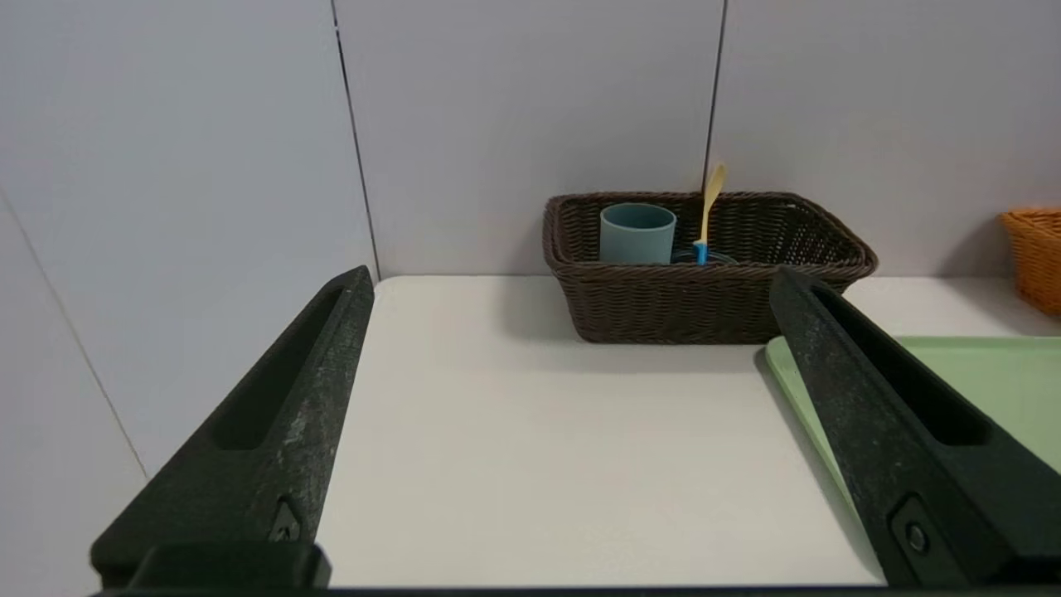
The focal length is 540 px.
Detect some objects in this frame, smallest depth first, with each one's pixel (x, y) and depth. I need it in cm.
green tray: [1014, 381]; 45.1 cm
blue-gray cup: [631, 233]; 48.3 cm
dark brown wicker basket: [685, 303]; 48.6 cm
orange wicker basket: [1035, 234]; 55.2 cm

